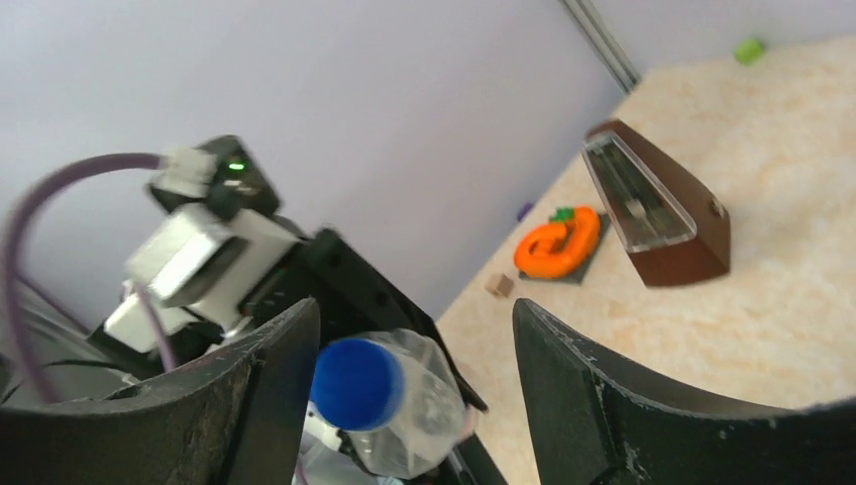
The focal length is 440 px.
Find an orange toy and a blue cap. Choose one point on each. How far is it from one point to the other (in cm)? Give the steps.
Orange toy: at (560, 243), depth ≈ 67.6 cm
Blue cap: at (357, 381), depth ≈ 14.1 cm
Offset across the image ≈ 23.3 cm
Depth offset = 67.6 - 14.1 = 53.5 cm
Total distance = √(offset across the image² + depth offset²) = √(23.3² + 53.5²) = 58.4 cm
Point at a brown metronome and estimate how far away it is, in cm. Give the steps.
Pixel: (667, 212)
Opposite edges: (613, 223), (699, 182)
Apparent span = √((699 - 613)² + (223 - 182)²) = 95 px
Real span ≈ 10.3 cm
Distance from the camera = focal length × real span / apparent span = 440 × 10.3 / 95 = 47.7 cm
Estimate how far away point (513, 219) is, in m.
0.906
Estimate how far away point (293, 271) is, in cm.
22.4
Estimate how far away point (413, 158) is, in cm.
81.2
